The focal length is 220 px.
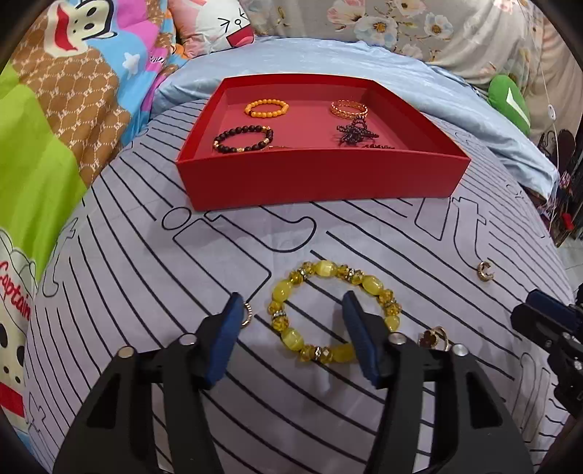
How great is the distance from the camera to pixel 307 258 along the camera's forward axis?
14.5 cm

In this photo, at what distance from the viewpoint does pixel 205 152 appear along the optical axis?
0.192m

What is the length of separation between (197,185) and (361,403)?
0.559 ft

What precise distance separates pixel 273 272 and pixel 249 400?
0.079m

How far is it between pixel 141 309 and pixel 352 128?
27.3 cm

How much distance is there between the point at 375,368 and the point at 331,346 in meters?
0.052

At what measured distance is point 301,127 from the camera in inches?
9.91

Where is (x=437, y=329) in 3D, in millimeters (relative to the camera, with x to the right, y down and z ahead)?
(95, 60, 114)

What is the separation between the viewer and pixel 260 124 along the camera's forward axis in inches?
9.97

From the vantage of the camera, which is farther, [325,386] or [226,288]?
[226,288]

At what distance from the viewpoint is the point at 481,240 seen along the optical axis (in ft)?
0.511

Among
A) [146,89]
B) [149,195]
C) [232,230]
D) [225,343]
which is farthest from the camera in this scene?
[146,89]

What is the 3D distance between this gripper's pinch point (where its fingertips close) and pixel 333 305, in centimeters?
2.6

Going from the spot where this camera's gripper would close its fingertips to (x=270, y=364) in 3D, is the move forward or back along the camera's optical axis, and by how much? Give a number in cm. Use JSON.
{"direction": "back", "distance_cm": 2.4}

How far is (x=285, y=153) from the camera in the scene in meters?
0.132

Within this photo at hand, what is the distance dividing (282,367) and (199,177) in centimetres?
12.8

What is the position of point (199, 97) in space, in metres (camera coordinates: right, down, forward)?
(-0.177, -0.267, 0.344)

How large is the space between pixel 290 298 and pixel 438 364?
8.9cm

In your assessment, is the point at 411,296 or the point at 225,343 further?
the point at 411,296

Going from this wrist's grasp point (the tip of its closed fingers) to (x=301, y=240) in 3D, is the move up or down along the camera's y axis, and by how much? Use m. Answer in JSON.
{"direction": "up", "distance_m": 0.032}

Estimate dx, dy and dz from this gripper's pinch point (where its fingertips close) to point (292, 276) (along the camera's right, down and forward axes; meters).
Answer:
(0.001, -0.011, 0.004)

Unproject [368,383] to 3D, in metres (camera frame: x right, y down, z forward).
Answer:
(0.042, 0.080, 0.099)

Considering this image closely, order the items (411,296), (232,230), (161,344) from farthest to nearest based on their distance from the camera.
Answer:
(232,230) > (411,296) > (161,344)

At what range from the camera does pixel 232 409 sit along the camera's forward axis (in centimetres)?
9.0

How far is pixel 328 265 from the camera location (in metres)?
0.136

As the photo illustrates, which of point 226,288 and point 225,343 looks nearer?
point 225,343

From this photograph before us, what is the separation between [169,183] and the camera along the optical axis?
18.9 cm
